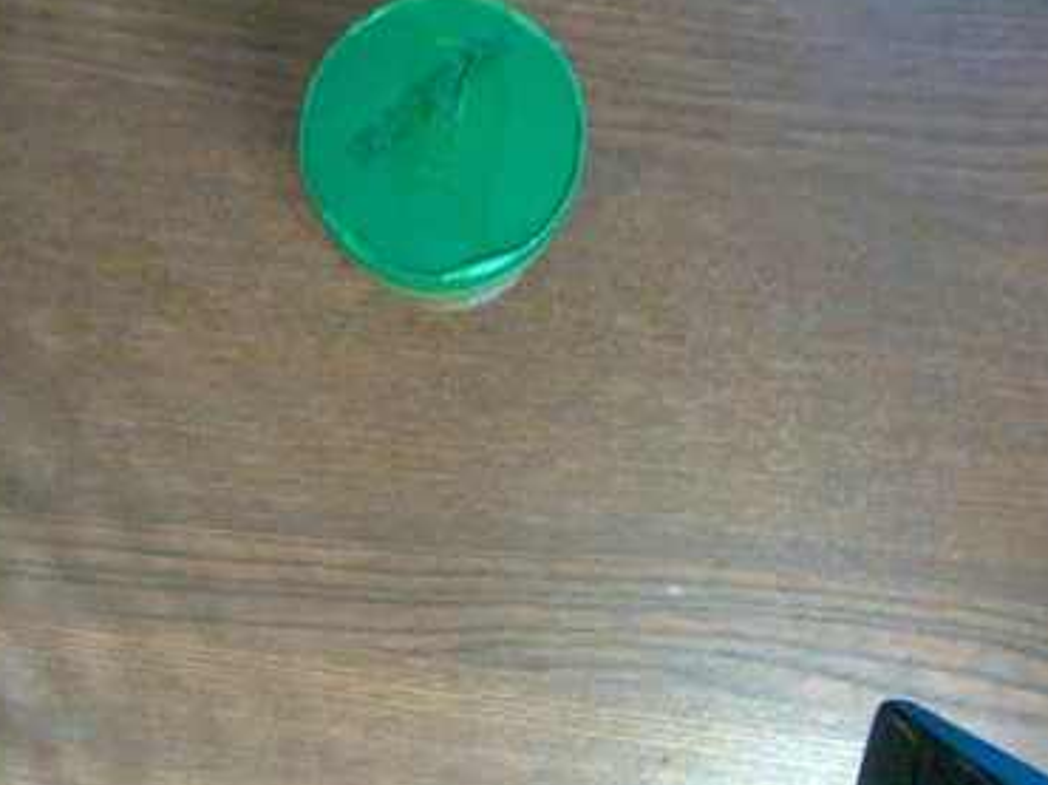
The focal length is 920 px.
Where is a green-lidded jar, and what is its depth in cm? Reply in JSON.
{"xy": [443, 123], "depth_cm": 21.0}
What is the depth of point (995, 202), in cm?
28.9
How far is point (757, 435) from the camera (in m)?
0.295
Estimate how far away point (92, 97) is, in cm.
29.8
